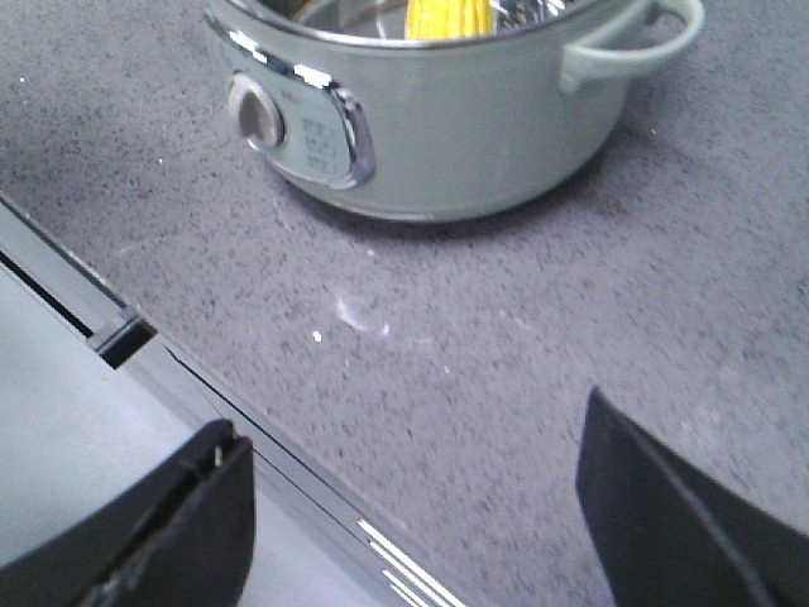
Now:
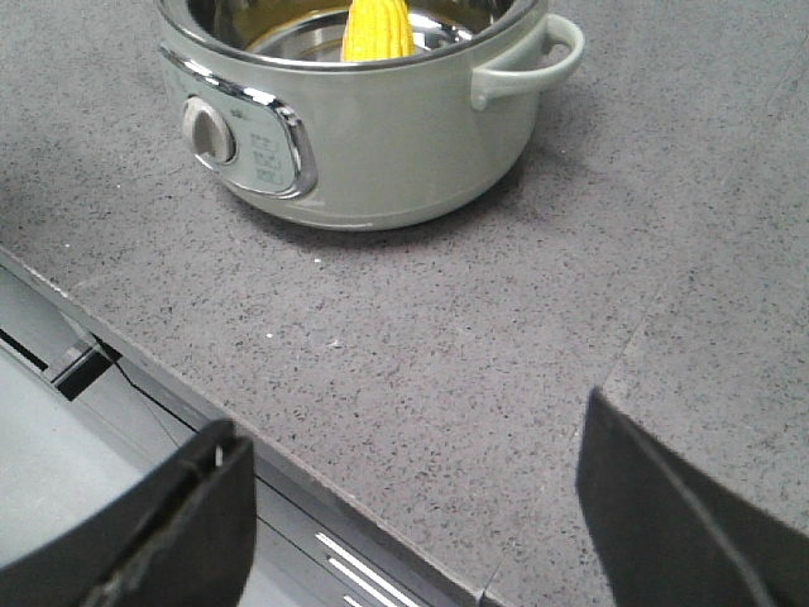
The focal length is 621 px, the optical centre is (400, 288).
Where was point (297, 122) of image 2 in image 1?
[355, 105]
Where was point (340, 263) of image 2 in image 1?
[396, 257]
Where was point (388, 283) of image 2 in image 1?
[448, 283]
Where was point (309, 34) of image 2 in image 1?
out of view
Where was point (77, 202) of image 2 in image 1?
[118, 178]
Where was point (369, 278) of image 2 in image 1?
[428, 276]
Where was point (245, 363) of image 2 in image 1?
[291, 367]
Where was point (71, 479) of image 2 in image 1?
[121, 429]
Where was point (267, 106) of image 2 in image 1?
[321, 89]
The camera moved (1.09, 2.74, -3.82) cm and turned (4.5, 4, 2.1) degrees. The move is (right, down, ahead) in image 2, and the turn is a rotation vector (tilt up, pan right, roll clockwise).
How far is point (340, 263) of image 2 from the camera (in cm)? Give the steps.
Match in image 1: (396, 257)
Lens distortion: small
With the camera's turn undone = (396, 257) rotated by (-4.5, -4, -2.1) degrees = (352, 307)
Disparity in y = 307 - 263 = 44 px
Pixels from centre = 307 - 288 = 19 px
Depth = (focal length × move down - pixels from centre × move ahead) / disparity = (621 × 2.74 - 19 × (-3.82)) / 44 = (1701.54 - (-72.58)) / 44 = 1774.12 / 44 = 40.3 cm
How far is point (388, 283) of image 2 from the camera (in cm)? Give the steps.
Match in image 1: (448, 283)
Lens distortion: small
With the camera's turn undone = (448, 283) rotated by (-4.5, -4, -2.1) degrees = (405, 331)
Disparity in y = 331 - 283 = 48 px
Pixels from centre = 331 - 288 = 43 px
Depth = (focal length × move down - pixels from centre × move ahead) / disparity = (621 × 2.74 - 43 × (-3.82)) / 48 = (1701.54 - (-164.26)) / 48 = 1865.8 / 48 = 38.9 cm
